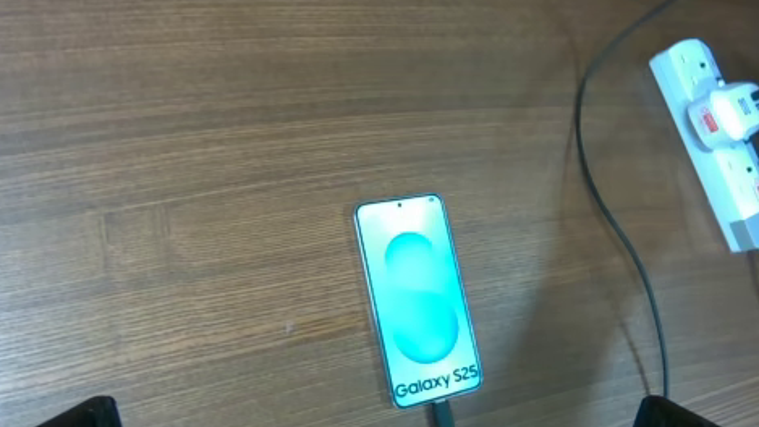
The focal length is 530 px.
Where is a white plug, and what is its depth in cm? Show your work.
Location: (727, 114)
Edge pixels: (716, 89), (746, 139)
Apparent size = √((746 − 716)² + (139 − 89)²) = 58 px
True size ≈ 5.1 cm
Distance from the camera = focal length × true size ÷ apparent size = 530 × 5.1 ÷ 58 = 46.6 cm
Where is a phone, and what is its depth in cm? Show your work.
Location: (418, 296)
Edge pixels: (394, 200), (440, 398)
Apparent size = √((440 − 394)² + (398 − 200)²) = 203 px
True size ≈ 14.5 cm
Distance from the camera = focal length × true size ÷ apparent size = 530 × 14.5 ÷ 203 = 37.9 cm
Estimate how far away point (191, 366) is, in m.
0.330
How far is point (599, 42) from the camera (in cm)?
49.6
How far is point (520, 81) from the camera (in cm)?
45.6
